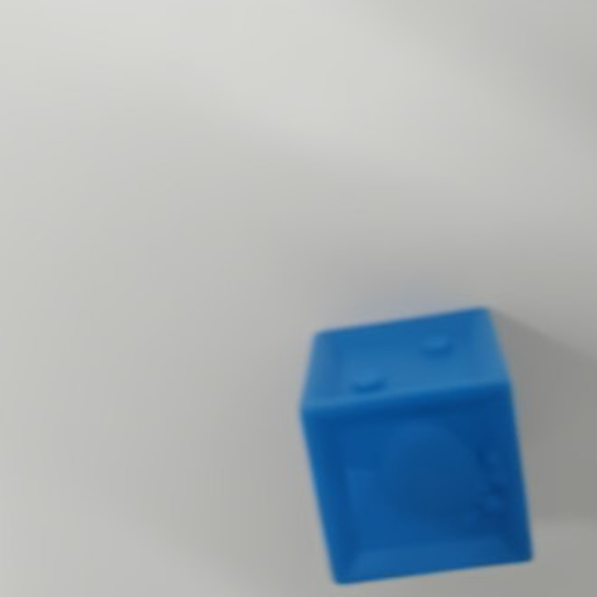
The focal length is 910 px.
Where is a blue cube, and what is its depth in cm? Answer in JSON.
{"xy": [409, 427], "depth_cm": 23.3}
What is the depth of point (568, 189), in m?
0.26
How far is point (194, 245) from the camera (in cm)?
27.0
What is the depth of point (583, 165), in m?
0.26
